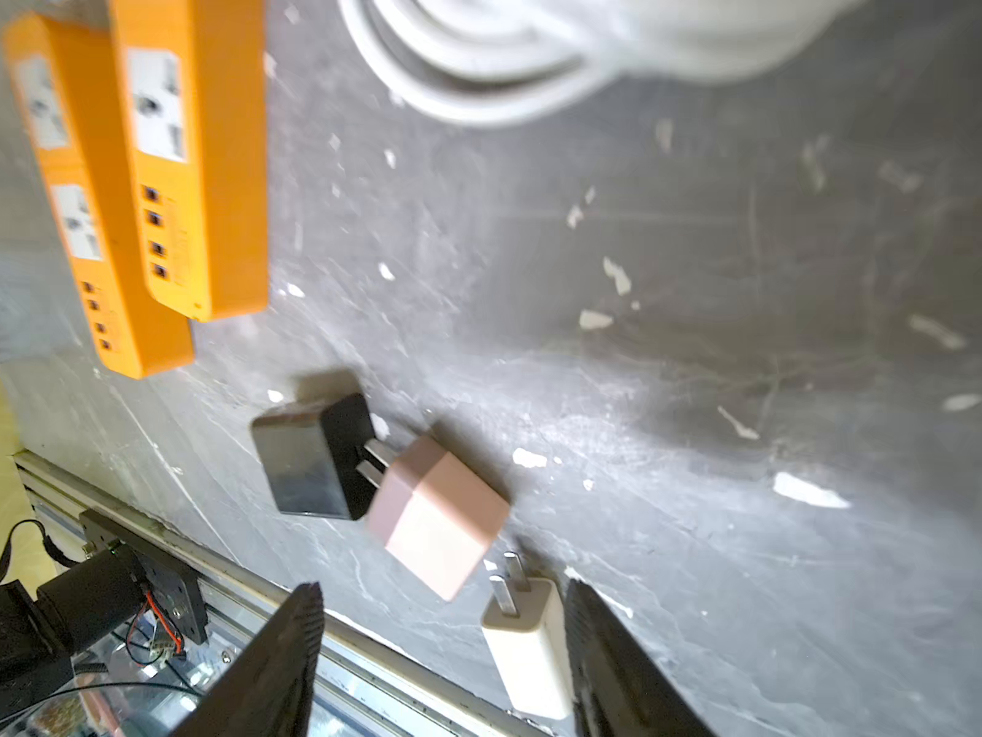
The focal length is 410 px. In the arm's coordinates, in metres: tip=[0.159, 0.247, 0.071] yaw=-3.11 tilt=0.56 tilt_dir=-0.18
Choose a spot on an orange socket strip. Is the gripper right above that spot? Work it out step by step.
Orange socket strip: pixel (187, 44)
Going straight down, the gripper lands at: (536, 459)
Error right in the picture ≈ -0.114 m
Error up in the picture ≈ 0.127 m
Picture right, in the arm's axes = (cos(yaw), sin(yaw)) = (cos(-3.11), sin(-3.11)) = (-1.000, -0.032)
Picture up, in the arm's axes = (-sin(yaw), cos(yaw)) = (0.032, -1.000)
Move = error right × picture right + error up × picture up = -0.114 × (-1.000, -0.032) + 0.127 × (0.032, -1.000) = (0.118, -0.123) m
New position = tip + move = (0.159, 0.247) + (0.118, -0.123) = (0.277, 0.124) m
Distance to move = √(0.118² + (-0.123)²) = 0.170 m
Lined up (within 0.02 m)? 0.170 ≥ 0.02, so no
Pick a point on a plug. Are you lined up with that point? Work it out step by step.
Plug: pixel (437, 515)
Going straight down, the gripper lands at: (536, 459)
Error right in the picture ≈ -0.024 m
Error up in the picture ≈ -0.014 m
Picture right, in the arm's axes = (cos(yaw), sin(yaw)) = (cos(-3.11), sin(-3.11)) = (-1.000, -0.032)
Picture up, in the arm's axes = (-sin(yaw), cos(yaw)) = (0.032, -1.000)
Move = error right × picture right + error up × picture up = -0.024 × (-1.000, -0.032) + (-0.014) × (0.032, -1.000) = (0.024, 0.015) m
New position = tip + move = (0.159, 0.247) + (0.024, 0.015) = (0.183, 0.262) m
Distance to move = √(0.024² + 0.015²) = 0.028 m
Lined up (within 0.02 m)? 0.028 ≥ 0.02, so no
